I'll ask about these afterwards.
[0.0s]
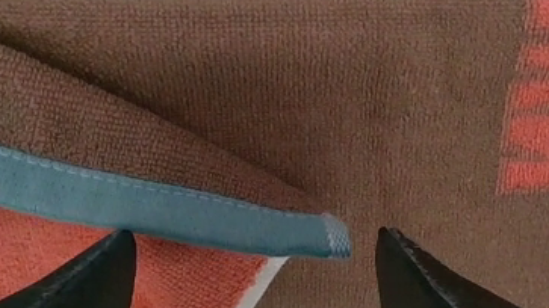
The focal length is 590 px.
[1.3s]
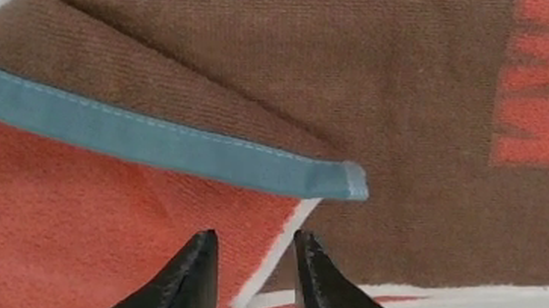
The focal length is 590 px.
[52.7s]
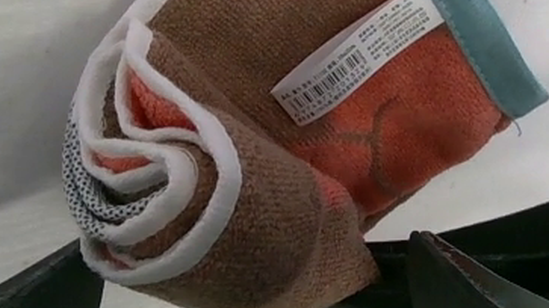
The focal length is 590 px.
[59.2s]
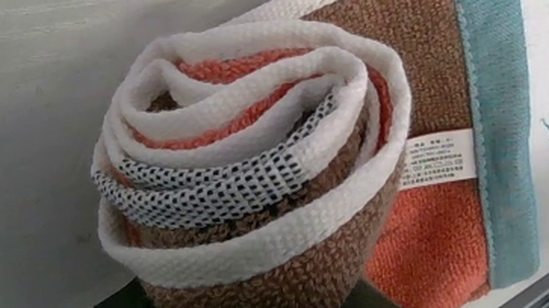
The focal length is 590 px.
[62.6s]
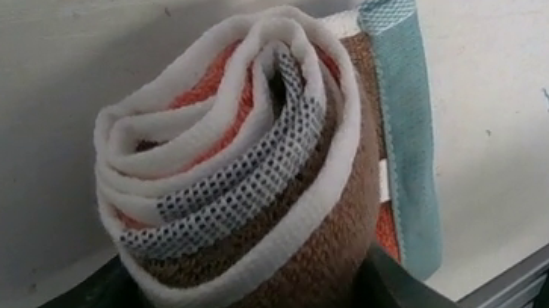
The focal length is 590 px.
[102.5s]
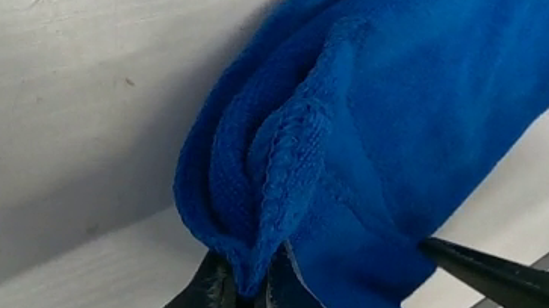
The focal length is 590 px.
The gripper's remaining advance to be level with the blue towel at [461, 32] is 7.3 cm.
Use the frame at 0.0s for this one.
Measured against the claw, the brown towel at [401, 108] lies right.
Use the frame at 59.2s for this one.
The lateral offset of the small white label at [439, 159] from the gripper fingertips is 4.8 cm right.
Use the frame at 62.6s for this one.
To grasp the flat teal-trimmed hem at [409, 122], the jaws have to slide right.
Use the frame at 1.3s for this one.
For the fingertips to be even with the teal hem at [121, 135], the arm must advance 3.8 cm.
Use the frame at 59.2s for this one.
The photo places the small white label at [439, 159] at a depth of 15.5 cm.
